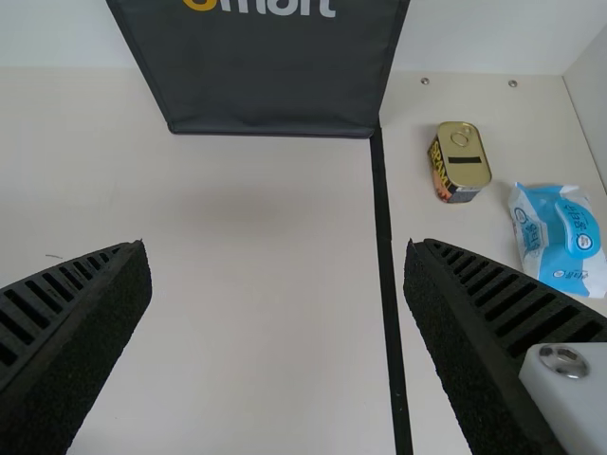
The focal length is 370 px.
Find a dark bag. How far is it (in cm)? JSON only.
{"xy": [230, 66], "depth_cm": 43.8}
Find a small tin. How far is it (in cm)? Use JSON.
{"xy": [458, 158], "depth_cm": 47.1}
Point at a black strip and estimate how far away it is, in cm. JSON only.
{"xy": [380, 185], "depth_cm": 50.8}
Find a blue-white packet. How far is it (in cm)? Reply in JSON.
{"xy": [557, 232], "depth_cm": 41.5}
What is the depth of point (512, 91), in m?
0.587
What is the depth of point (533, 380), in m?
0.061
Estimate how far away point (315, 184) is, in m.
0.507
